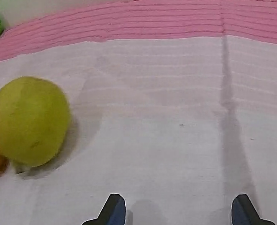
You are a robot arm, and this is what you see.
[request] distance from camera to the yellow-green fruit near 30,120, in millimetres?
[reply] 142
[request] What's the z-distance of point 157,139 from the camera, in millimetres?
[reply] 165
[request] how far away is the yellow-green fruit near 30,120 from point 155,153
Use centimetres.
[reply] 8.7
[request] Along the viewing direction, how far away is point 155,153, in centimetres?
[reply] 15.8
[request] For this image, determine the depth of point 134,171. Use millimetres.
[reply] 151
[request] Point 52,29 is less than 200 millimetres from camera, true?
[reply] Nope
